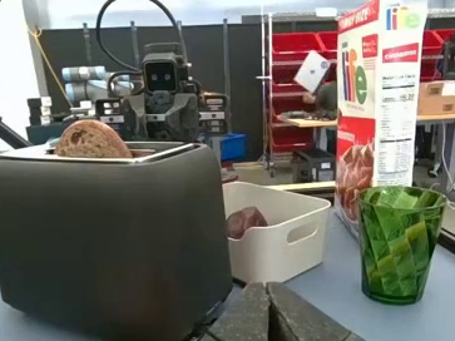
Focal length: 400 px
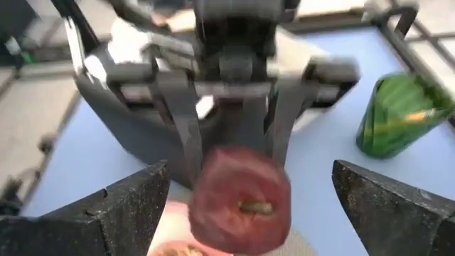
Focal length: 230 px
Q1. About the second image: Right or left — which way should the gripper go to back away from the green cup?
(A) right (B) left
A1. B

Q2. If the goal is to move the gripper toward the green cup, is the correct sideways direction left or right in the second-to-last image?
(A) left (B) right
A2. B

